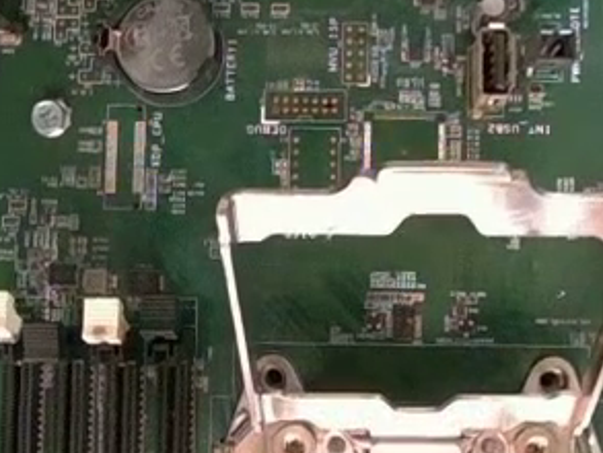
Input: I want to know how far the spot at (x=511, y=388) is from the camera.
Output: 15.9 centimeters.
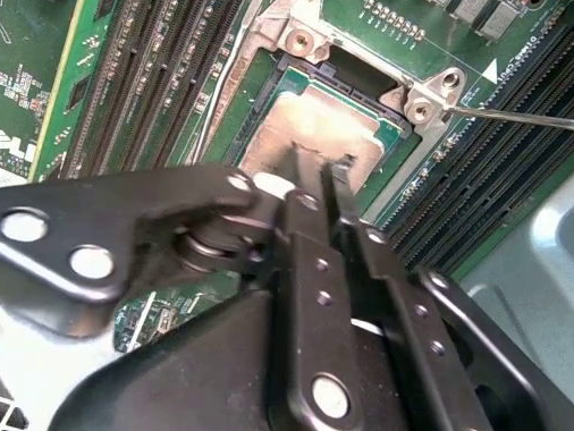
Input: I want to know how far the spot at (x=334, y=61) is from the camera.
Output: 14.3 centimeters.
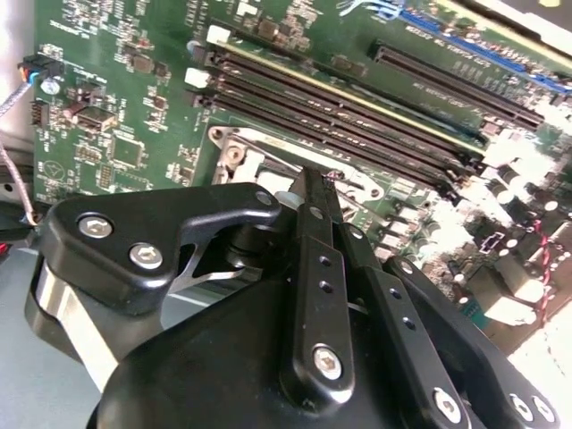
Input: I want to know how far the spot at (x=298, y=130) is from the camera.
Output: 18.2 centimeters.
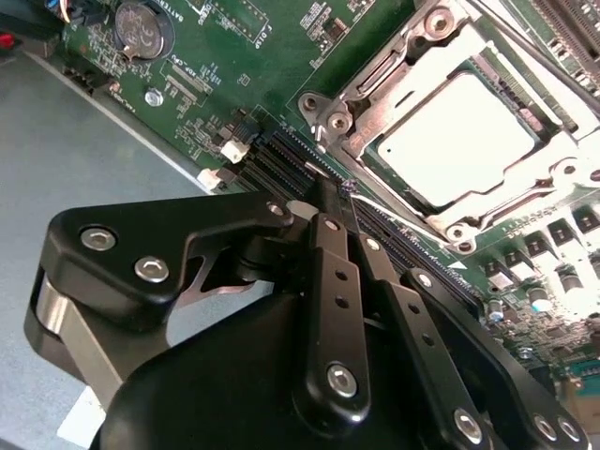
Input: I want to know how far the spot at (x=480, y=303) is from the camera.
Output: 18.6 centimeters.
